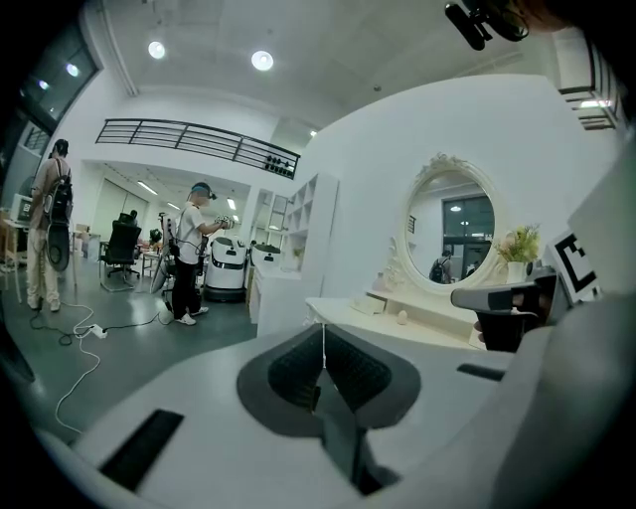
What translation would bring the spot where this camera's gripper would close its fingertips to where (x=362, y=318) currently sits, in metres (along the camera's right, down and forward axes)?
(0.164, 0.218, 0.463)

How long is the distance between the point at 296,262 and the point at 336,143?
1.733 meters

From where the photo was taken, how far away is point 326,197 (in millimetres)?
1485

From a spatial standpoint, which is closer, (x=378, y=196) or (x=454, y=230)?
(x=454, y=230)

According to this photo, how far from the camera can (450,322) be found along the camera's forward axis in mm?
448

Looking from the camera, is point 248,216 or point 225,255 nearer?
point 225,255

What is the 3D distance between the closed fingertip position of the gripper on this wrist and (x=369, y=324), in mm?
493

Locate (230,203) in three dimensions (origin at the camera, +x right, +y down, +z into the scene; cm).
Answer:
(-251.5, -137.5, 373.0)

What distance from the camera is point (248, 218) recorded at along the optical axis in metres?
2.951

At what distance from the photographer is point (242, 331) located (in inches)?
56.71

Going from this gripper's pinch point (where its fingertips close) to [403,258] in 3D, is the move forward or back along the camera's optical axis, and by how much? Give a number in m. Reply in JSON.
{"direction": "forward", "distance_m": 0.626}

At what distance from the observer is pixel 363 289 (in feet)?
3.332

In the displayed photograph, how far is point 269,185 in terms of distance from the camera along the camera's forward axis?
10.329 feet

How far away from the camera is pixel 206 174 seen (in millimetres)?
2468

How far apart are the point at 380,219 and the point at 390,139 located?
2.263 ft

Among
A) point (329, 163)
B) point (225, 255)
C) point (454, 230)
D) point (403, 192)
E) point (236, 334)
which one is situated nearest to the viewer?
point (454, 230)

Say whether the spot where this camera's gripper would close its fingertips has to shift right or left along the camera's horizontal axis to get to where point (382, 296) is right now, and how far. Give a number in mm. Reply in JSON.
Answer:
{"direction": "right", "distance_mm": 293}

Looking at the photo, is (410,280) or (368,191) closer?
(410,280)

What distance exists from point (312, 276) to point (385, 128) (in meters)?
1.517

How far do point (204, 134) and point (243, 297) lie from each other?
360.9 cm

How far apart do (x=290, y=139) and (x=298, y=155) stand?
2.329ft

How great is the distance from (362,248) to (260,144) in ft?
12.122

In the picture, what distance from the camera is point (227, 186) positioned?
298.5 centimetres

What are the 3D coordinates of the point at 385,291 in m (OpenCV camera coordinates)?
(0.361, 0.219, 0.781)

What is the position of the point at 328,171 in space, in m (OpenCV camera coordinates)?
(0.111, -1.067, 1.837)

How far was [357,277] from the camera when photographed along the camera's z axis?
1093 mm

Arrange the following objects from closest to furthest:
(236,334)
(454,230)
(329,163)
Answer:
(454,230), (236,334), (329,163)
